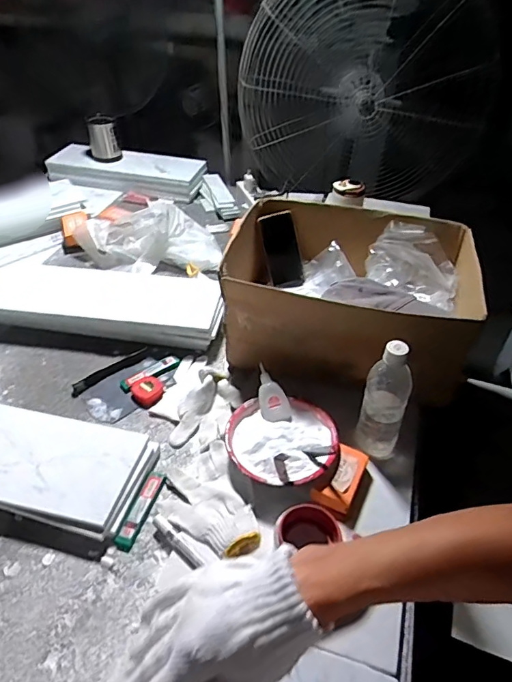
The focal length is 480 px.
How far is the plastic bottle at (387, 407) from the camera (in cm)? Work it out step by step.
Endpoints: (400, 340), (370, 457)
Real size ≈ 17.6 cm
Size in the image = √((400 − 370)² + (457 − 340)²) = 121 px
Distance from the camera = focal length × real size ÷ size in the image = 480 × 17.6 ÷ 121 = 69.8 cm
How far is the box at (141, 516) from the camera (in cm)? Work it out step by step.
Endpoints: (159, 473), (119, 550)
Real size ≈ 12.4 cm
Size in the image = √((159 − 119)² + (550 − 473)²) = 87 px
Distance from the camera = focal length × real size ÷ size in the image = 480 × 12.4 ÷ 87 = 68.4 cm
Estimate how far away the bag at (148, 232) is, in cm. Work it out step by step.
Endpoints: (75, 238), (215, 239)
Real size ≈ 33.1 cm
Size in the image = √((215 − 75)² + (239 − 238)²) = 140 px
Distance from the camera = focal length × real size ÷ size in the image = 480 × 33.1 ÷ 140 = 113.5 cm
